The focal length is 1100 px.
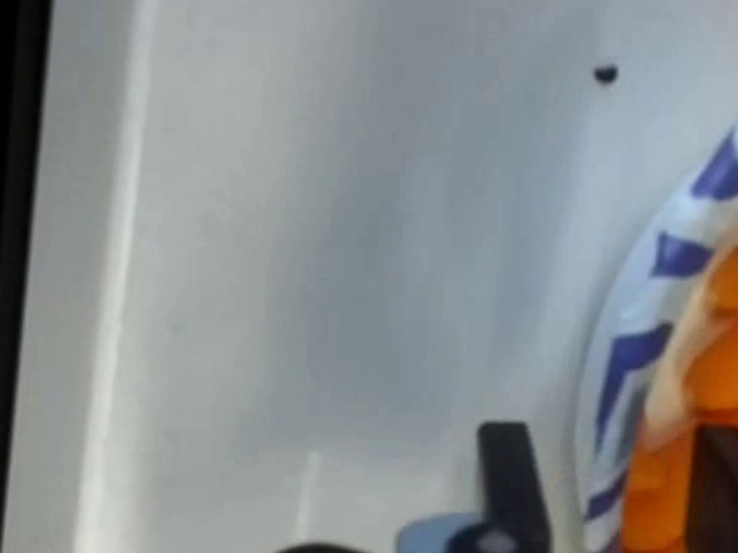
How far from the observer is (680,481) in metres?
0.198

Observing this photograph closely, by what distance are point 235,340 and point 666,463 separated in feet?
0.284

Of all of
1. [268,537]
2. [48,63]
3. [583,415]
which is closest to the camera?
[48,63]

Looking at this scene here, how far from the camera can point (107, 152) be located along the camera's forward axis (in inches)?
5.86

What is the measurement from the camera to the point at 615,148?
18.8cm

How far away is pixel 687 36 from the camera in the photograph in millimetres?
190

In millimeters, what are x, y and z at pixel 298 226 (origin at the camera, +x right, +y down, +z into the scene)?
(-10, -7, 162)

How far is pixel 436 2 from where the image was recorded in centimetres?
16.4

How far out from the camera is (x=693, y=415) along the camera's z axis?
20.1cm

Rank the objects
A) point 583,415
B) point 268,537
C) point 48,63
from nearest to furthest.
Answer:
point 48,63
point 268,537
point 583,415

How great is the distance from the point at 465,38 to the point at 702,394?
78 millimetres

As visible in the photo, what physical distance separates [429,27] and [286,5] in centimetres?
2.3

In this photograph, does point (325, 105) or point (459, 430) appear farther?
point (459, 430)

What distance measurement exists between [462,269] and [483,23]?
3.8cm

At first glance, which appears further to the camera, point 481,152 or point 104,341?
point 481,152

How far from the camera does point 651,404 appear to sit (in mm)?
197

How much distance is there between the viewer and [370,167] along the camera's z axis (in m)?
0.166

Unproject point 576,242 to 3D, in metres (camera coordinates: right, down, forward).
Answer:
(0.036, -0.006, 0.189)

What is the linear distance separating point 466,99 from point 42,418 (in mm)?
78

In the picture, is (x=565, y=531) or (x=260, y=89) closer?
(x=260, y=89)

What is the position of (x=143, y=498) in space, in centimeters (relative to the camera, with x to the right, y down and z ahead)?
(-3.3, 3.3, 16.1)

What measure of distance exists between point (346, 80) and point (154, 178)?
31 millimetres

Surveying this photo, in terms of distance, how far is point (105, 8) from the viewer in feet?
0.479
